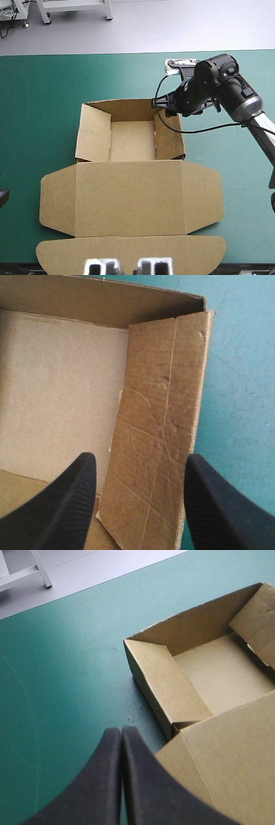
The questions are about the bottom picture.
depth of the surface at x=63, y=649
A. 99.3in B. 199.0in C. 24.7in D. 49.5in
C
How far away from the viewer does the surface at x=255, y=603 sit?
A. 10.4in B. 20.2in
B
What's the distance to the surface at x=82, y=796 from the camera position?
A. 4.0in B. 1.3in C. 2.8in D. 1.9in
C
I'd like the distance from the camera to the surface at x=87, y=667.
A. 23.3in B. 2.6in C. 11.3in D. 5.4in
A
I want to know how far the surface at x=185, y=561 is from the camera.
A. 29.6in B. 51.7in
A
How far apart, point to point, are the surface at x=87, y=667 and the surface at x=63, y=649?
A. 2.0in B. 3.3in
B
